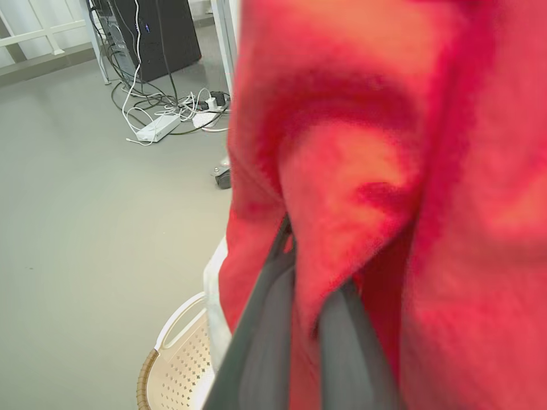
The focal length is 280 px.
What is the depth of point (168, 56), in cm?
170.7
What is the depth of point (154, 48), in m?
1.551
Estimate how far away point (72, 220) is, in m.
0.810
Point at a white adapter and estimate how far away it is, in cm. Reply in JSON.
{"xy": [156, 130], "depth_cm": 114.4}
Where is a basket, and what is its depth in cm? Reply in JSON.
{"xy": [176, 372], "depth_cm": 41.7}
